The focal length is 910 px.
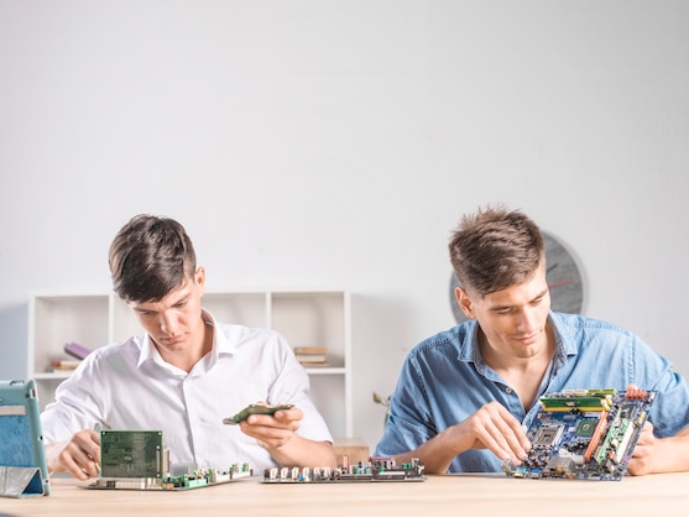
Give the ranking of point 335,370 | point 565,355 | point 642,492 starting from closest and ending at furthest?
point 642,492 → point 565,355 → point 335,370

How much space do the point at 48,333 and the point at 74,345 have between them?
0.21 meters

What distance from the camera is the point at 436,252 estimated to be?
4.40 metres

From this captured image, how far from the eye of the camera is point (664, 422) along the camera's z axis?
2.10 meters

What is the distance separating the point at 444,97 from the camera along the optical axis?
14.7 ft

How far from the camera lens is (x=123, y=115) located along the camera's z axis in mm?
4492

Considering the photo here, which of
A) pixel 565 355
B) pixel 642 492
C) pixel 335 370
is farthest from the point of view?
pixel 335 370

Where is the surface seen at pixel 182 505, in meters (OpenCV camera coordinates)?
(-0.27, 0.41, 1.53)

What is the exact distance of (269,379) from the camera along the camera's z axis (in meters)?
2.46

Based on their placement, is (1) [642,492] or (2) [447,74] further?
(2) [447,74]

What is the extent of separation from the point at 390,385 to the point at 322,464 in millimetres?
2187

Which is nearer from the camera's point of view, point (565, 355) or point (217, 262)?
point (565, 355)

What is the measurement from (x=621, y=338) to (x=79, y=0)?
3.42 metres

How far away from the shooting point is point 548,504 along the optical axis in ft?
4.82

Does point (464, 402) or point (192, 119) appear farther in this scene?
point (192, 119)

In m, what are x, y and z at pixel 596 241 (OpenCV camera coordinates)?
(1.21, -0.08, 4.42)

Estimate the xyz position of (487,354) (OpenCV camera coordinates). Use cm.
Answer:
(35, 24, 225)

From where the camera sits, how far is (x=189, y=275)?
7.52 ft

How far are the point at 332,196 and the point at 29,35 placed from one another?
1725 millimetres

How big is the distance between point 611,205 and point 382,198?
111cm

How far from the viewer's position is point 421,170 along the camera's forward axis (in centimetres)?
445

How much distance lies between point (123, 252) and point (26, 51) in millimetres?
2749

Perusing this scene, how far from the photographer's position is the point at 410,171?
445 cm
